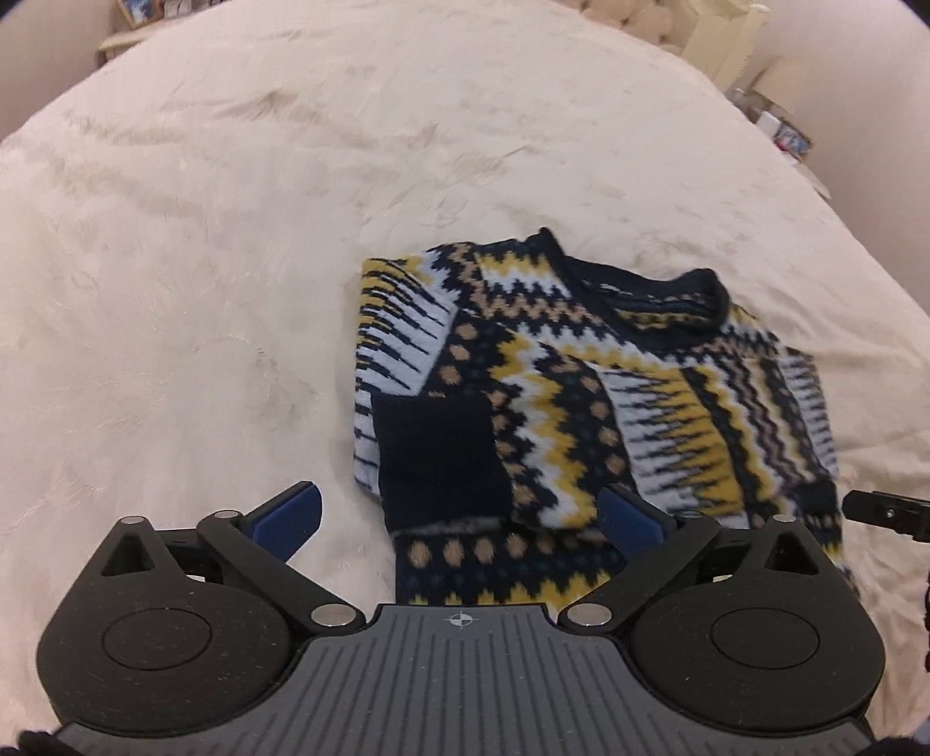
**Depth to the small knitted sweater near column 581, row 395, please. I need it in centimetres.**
The depth is 26.6 cm.

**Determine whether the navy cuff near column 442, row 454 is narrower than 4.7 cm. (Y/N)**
N

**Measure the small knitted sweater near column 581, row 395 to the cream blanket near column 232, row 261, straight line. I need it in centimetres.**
Around 25.0 cm, point to point.

